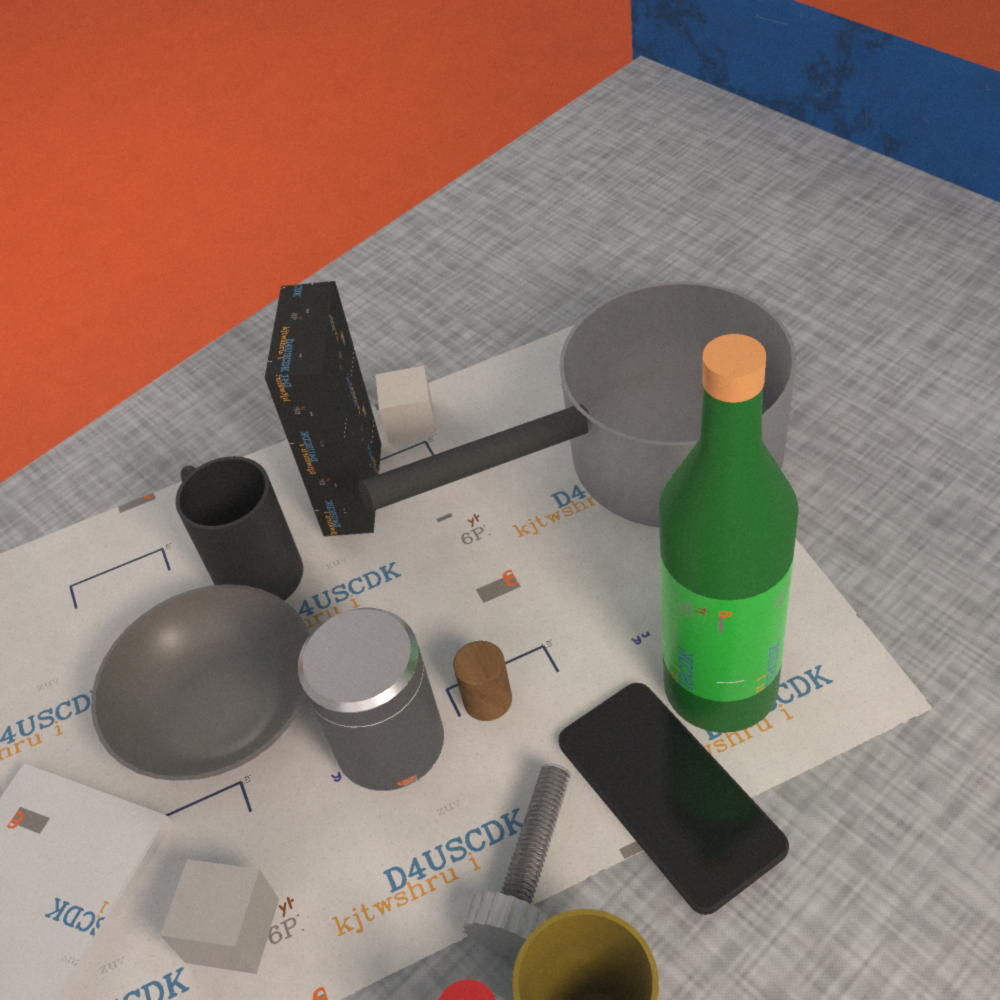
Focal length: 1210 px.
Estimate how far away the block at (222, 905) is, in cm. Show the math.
Real size ≈ 6.1 cm
Edges: (205, 965), (234, 866)
Apparent size = sqrt((234 - 205)^2 + (965 - 866)^2) = 103 px
Distance from the camera = focal length * real size / apparent size = 1210 * 6.1 / 103 = 71.7 cm
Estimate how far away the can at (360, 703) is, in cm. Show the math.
Real size ≈ 7.0 cm
Edges: (317, 718), (428, 681)
Apparent size = sqrt((428 - 317)^2 + (718 - 681)^2) = 117 px
Distance from the camera = focal length * real size / apparent size = 1210 * 7.0 / 117 = 72.4 cm
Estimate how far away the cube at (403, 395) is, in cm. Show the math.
Real size ≈ 5.7 cm
Edges: (399, 370), (411, 438)
Apparent size = sqrt((411 - 399)^2 + (438 - 370)^2) = 69 px
Distance from the camera = focal length * real size / apparent size = 1210 * 5.7 / 69 = 100.0 cm
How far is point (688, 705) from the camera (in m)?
0.780
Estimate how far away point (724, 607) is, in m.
0.681
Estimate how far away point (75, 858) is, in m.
0.774
